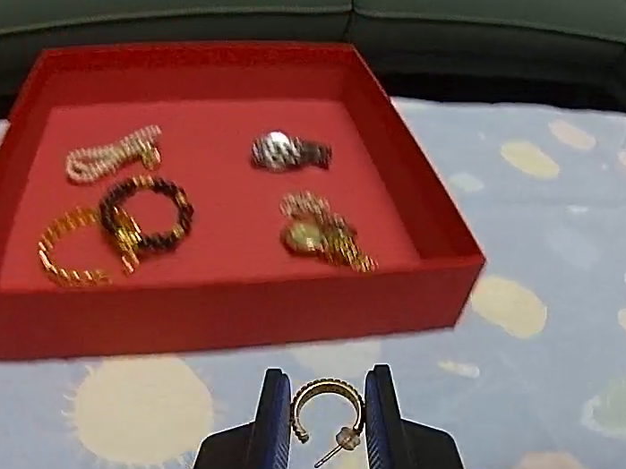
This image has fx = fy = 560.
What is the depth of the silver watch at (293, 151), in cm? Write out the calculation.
True size ≈ 5.2 cm
Edge pixels: (252, 151), (330, 151)
Size in pixels = 330 - 252 = 78 px
Distance from the camera = focal length × true size / size in pixels = 560 × 5.2 / 78 = 37.3 cm
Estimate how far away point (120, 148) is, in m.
0.336
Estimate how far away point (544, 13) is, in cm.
98.9
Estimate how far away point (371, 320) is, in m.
0.257
